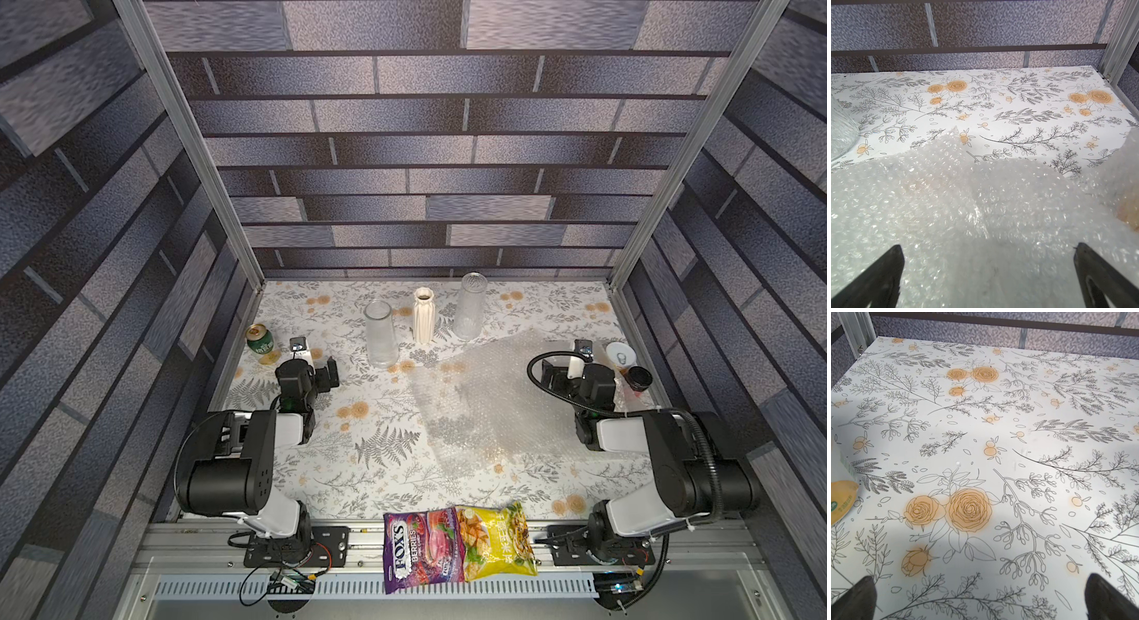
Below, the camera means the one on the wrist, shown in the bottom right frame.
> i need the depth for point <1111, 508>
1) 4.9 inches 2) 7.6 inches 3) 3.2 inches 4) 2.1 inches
2) 7.6 inches
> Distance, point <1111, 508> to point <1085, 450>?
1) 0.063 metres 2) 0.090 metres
1) 0.063 metres
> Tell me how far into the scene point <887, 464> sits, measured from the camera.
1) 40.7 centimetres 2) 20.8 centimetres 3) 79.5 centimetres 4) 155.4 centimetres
2) 20.8 centimetres
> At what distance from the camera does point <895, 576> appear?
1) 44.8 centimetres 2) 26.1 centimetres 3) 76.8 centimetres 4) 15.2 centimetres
4) 15.2 centimetres
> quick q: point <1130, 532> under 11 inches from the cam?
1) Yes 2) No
1) Yes
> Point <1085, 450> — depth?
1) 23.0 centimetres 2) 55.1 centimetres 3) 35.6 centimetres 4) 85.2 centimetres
1) 23.0 centimetres
